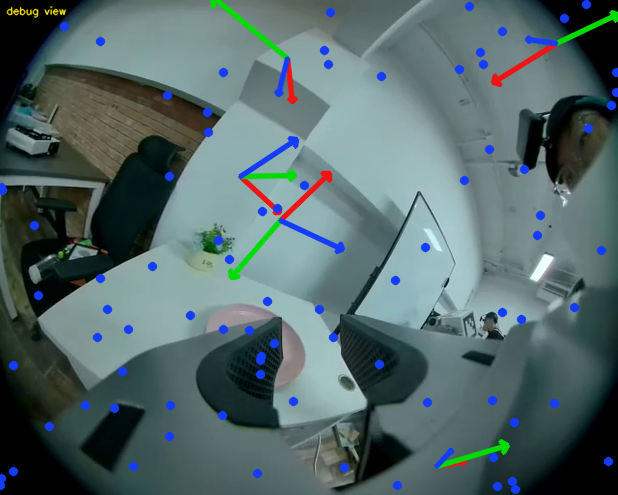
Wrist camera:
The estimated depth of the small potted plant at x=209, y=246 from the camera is 46.6 cm.
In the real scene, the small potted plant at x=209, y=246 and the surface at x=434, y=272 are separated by 161.1 cm, point to point.
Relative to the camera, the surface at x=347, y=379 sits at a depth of 36.9 cm.
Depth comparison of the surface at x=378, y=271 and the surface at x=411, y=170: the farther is the surface at x=411, y=170.
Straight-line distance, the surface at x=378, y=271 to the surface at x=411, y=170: 84.9 cm.
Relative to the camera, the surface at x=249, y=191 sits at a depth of 60.8 cm.
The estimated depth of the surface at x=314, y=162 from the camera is 78.5 cm.
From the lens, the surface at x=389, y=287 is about 87.8 cm away.
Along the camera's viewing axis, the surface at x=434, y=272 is 107.6 cm out.
